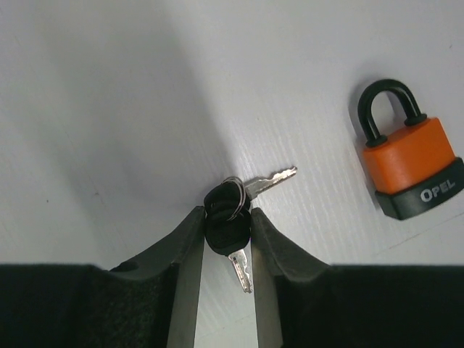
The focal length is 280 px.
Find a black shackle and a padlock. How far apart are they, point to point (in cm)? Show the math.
Black shackle: pixel (394, 86), depth ~ 14.6 cm
Padlock: pixel (416, 172), depth ~ 14.4 cm
Difference in the image plane ~ 4.6 cm
Depth difference = 14.6 - 14.4 = 0.2 cm
Total distance = sqrt(difference in the image plane**2 + depth difference**2) = sqrt(4.6**2 + 0.2**2) = 4.6 cm
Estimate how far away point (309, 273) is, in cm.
6.9
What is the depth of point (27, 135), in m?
0.134
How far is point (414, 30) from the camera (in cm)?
15.3
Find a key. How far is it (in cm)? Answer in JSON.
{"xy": [228, 203], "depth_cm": 14.2}
